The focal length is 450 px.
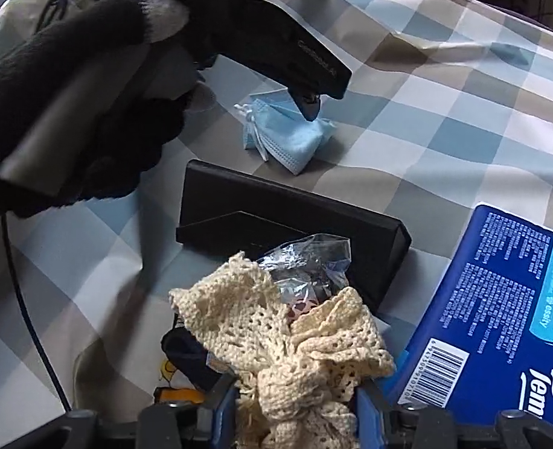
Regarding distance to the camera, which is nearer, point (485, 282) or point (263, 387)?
point (263, 387)

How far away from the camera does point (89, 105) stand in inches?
6.98

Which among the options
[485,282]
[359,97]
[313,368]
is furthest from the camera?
[359,97]

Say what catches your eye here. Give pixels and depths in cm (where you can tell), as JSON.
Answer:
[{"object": "tissue pack", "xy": [499, 313], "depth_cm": 20.5}, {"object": "cream lace cloth", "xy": [294, 361]}]

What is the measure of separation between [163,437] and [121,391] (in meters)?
0.21

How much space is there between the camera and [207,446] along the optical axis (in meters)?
0.09

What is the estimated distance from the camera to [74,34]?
0.16m

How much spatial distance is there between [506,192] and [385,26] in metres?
0.30

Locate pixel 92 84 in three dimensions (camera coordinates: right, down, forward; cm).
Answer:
(-7.8, -6.1, 17.5)

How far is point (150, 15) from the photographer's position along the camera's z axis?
0.17m

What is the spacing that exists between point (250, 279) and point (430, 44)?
19.51 inches

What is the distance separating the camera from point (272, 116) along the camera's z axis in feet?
1.26

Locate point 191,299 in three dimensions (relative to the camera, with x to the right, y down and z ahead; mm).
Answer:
(-25, 22, 132)

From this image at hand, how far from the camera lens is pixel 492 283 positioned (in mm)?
218

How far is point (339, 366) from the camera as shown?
0.397ft

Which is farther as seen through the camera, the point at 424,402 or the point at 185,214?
the point at 185,214

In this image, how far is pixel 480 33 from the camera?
0.56 m

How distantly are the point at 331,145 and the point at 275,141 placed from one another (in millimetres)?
61
